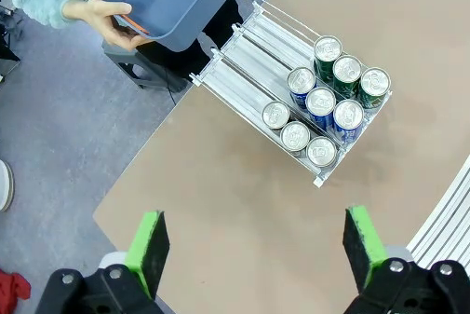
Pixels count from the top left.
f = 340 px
To fit around the dark can near <302, 77>, the fingers should spread 5 centimetres.
The estimated distance from the dark can near <302, 77> to the green can near <346, 66> is 8 centimetres.
